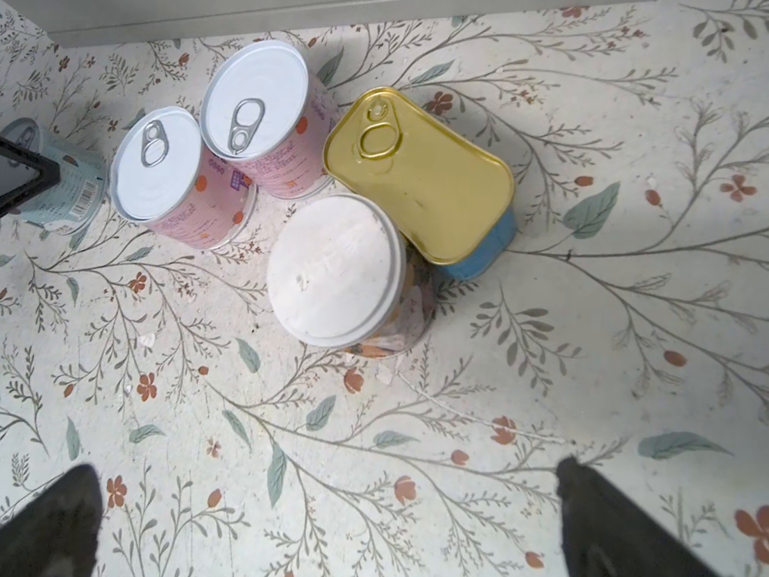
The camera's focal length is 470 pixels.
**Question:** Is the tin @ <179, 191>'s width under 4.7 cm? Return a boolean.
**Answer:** False

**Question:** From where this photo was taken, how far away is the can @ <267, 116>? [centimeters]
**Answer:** About 26.9 cm from the camera.

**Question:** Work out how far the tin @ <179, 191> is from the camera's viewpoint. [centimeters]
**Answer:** It's 27.9 cm away.

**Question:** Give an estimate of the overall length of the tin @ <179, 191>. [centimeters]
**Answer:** Around 9.4 cm long.

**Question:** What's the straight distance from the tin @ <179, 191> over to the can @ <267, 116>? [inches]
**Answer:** Roughly 2.7 in in a straight line.

